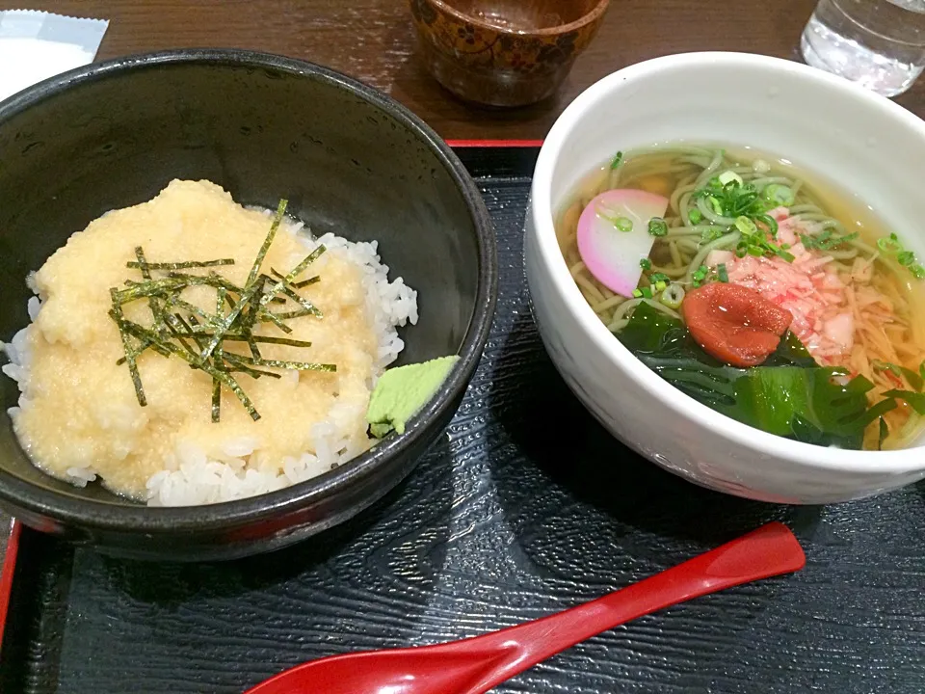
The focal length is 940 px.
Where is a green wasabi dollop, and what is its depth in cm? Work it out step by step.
Pixel: (405, 393)
Opposite edges: (369, 425), (456, 355)
Apparent size = √((456 − 369)² + (425 − 355)²) = 112 px
Physical size ≈ 3.6 cm
Depth = focal length × physical size ÷ apparent size = 940 × 3.6 ÷ 112 = 30.2 cm
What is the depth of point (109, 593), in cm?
30.1
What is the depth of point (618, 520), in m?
0.331
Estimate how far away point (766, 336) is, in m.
0.337
